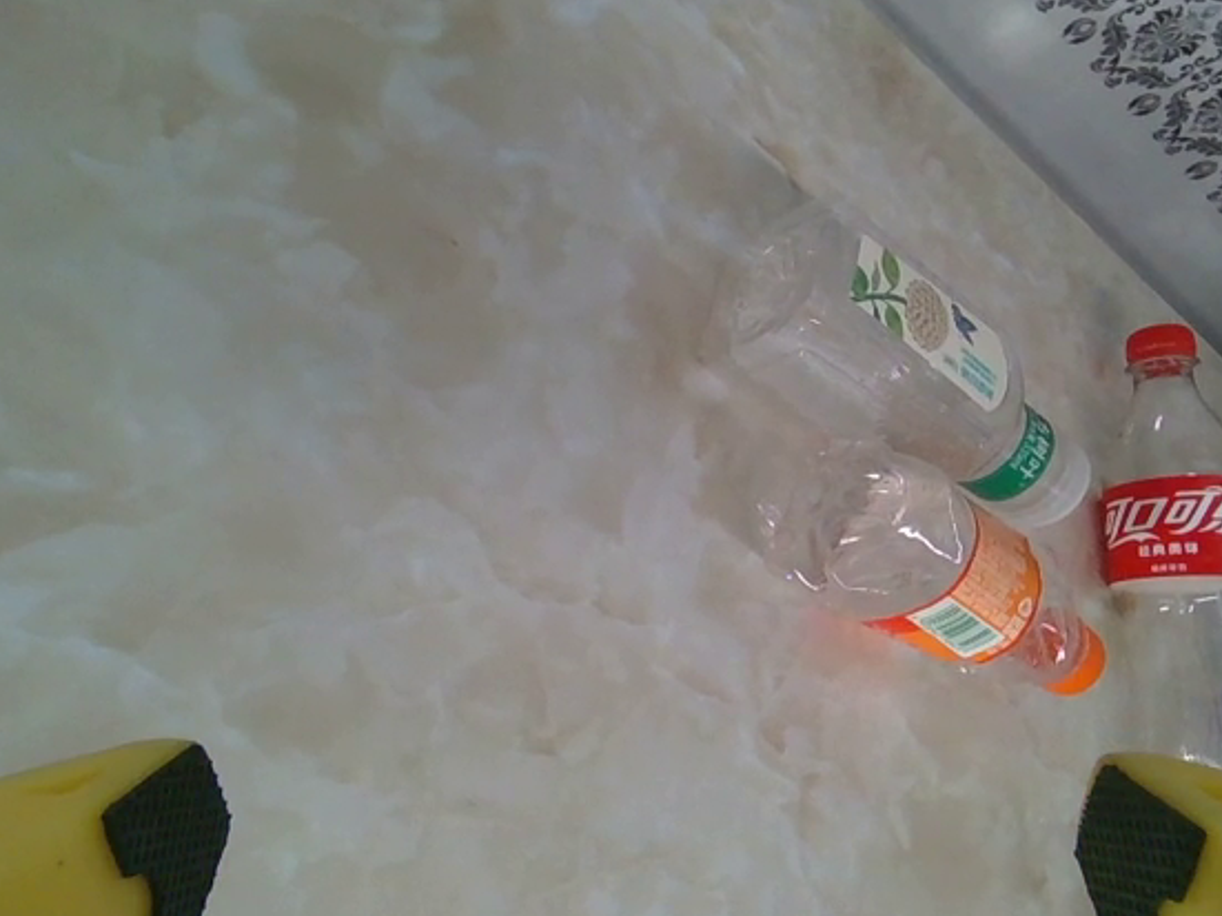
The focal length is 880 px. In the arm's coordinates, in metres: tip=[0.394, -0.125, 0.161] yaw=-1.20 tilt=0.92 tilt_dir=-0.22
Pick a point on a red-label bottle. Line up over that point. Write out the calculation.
Red-label bottle: pixel (1178, 533)
Going straight down, the gripper lands at: (289, 742)
Gap right in the picture ≈ 0.352 m
Gap up in the picture ≈ 0.083 m
Picture right, in the arm's axes = (cos(yaw), sin(yaw)) = (cos(-1.20), sin(-1.20)) = (0.362, -0.932)
Picture up, in the arm's axes = (-sin(yaw), cos(yaw)) = (0.932, 0.362)
Move = gap right × picture right + gap up × picture up = 0.352 × (0.362, -0.932) + 0.083 × (0.932, 0.362) = (0.205, -0.298) m
New position = tip + move = (0.394, -0.125) + (0.205, -0.298) = (0.599, -0.423) m
Distance to move = √(0.205² + (-0.298)²) = 0.362 m
Lined up already (within 0.02 m)? 0.362 ≥ 0.02, so no
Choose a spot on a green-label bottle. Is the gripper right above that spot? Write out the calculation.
Green-label bottle: pixel (901, 333)
Going straight down, the gripper lands at: (289, 742)
Gap right in the picture ≈ 0.154 m
Gap up in the picture ≈ 0.121 m
Picture right, in the arm's axes = (cos(yaw), sin(yaw)) = (cos(-1.20), sin(-1.20)) = (0.362, -0.932)
Picture up, in the arm's axes = (-sin(yaw), cos(yaw)) = (0.932, 0.362)
Move = gap right × picture right + gap up × picture up = 0.154 × (0.362, -0.932) + 0.121 × (0.932, 0.362) = (0.169, -0.100) m
New position = tip + move = (0.394, -0.125) + (0.169, -0.100) = (0.563, -0.225) m
Distance to move = √(0.169² + (-0.100)²) = 0.196 m
Lined up (within 0.02 m)? 0.196 ≥ 0.02, so no
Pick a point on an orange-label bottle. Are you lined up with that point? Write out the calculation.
Orange-label bottle: pixel (945, 577)
Going straight down, the gripper lands at: (289, 742)
Gap right in the picture ≈ 0.173 m
Gap up in the picture ≈ 0.048 m
Picture right, in the arm's axes = (cos(yaw), sin(yaw)) = (cos(-1.20), sin(-1.20)) = (0.362, -0.932)
Picture up, in the arm's axes = (-sin(yaw), cos(yaw)) = (0.932, 0.362)
Move = gap right × picture right + gap up × picture up = 0.173 × (0.362, -0.932) + 0.048 × (0.932, 0.362) = (0.107, -0.144) m
New position = tip + move = (0.394, -0.125) + (0.107, -0.144) = (0.501, -0.269) m
Distance to move = √(0.107² + (-0.144)²) = 0.179 m
Lined up (within 0.02 m)? 0.179 ≥ 0.02, so no
